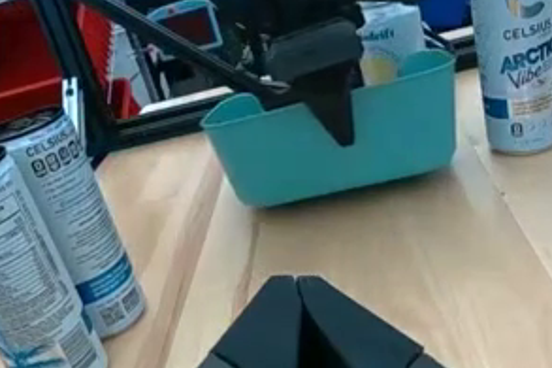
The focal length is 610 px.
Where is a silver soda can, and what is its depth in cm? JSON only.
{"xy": [40, 140], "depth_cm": 36.2}
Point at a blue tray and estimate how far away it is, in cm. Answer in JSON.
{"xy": [287, 165], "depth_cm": 47.4}
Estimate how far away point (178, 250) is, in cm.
51.4
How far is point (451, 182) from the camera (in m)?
0.491
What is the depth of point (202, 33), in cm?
304.6
